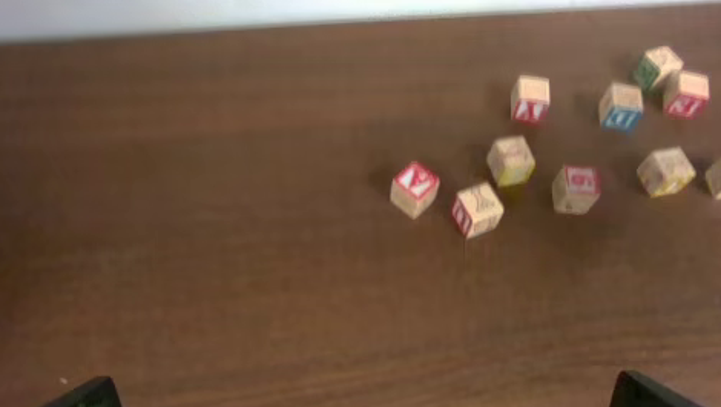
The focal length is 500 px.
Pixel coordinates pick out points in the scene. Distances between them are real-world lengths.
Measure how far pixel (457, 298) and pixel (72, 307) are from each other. about 30.7 centimeters
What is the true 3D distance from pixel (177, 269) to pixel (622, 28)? about 56.2 centimeters
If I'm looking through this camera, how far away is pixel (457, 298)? about 40.4 centimeters
